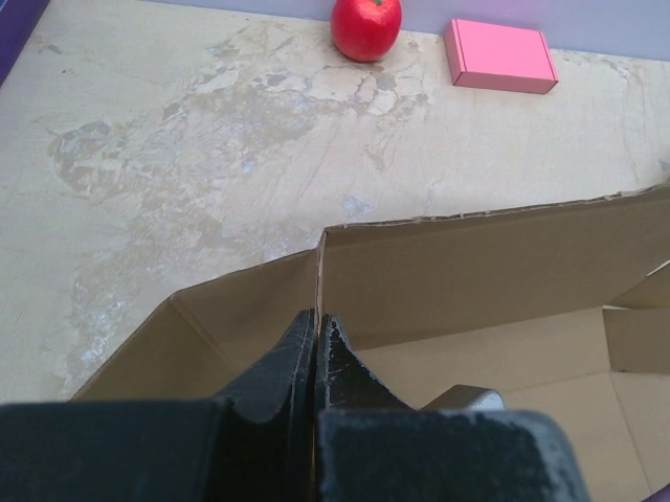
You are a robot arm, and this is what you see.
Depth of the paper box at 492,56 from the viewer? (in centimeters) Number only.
48.3

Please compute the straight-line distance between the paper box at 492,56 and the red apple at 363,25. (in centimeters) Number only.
16.9

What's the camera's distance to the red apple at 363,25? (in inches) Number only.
16.5

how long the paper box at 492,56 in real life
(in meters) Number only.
0.133

